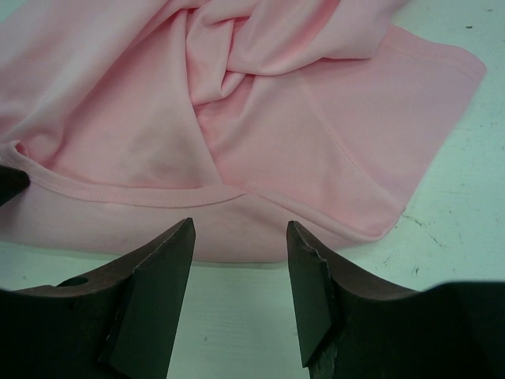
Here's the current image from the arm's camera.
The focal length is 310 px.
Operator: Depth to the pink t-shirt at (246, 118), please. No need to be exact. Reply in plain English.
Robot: About 24 cm from the camera.
